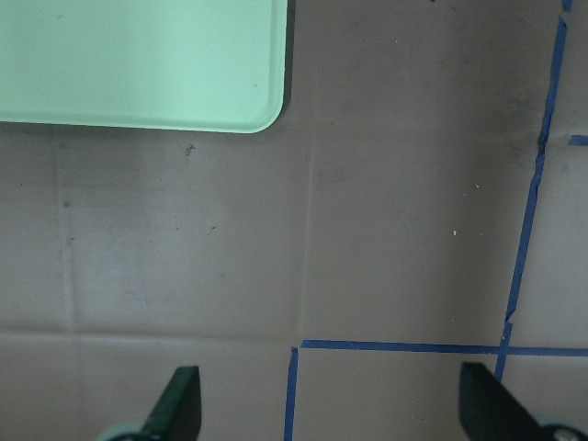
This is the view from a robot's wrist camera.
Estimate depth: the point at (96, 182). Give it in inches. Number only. 16.6
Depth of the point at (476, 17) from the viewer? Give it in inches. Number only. 15.7
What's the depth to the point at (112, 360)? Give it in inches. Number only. 18.4
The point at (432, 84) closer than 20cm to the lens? no
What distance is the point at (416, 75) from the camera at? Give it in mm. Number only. 411
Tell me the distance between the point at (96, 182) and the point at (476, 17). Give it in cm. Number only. 39.8
